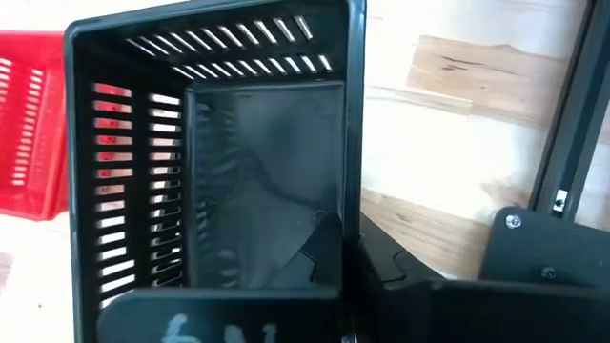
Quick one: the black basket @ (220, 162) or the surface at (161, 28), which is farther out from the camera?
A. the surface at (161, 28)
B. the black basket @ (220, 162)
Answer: B
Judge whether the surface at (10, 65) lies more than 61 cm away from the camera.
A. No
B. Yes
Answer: A
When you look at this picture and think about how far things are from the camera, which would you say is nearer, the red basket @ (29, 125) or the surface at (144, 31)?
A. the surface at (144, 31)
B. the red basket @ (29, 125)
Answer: A
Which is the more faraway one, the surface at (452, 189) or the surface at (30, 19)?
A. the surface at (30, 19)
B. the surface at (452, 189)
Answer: A
